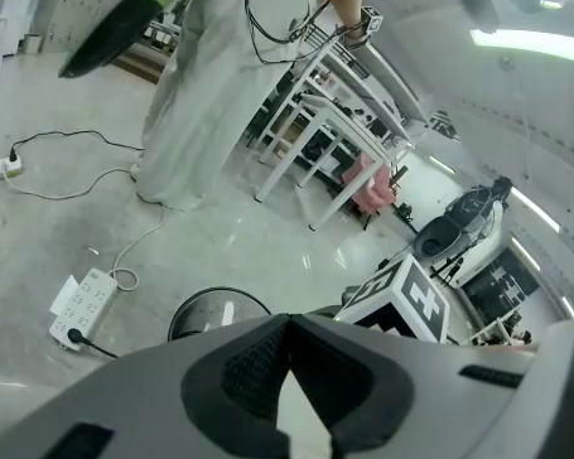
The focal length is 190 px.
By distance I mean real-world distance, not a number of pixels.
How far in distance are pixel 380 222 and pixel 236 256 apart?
3765 millimetres

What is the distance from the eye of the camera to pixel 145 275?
1.712 feet

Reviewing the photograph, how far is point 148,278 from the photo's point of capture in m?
0.523

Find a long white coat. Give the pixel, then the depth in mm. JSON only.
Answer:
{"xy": [218, 67], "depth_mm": 405}

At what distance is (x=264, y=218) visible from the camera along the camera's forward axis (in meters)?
1.188

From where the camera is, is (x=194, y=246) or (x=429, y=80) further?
(x=429, y=80)

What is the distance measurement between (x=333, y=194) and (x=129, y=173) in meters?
2.526

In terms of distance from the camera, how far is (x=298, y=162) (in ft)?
9.430

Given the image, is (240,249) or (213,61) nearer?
(213,61)

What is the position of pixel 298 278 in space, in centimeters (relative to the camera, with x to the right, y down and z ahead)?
(6.1, 26.1, 100.4)

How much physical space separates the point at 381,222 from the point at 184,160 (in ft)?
13.443

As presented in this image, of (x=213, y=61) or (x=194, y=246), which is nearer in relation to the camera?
(x=213, y=61)

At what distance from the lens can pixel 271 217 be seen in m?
1.262

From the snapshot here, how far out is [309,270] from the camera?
1116mm

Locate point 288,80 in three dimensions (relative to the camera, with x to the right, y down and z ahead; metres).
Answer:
(0.020, -2.092, 2.249)

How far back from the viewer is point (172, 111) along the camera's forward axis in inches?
18.46

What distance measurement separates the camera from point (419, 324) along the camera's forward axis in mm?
105

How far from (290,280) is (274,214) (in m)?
0.515
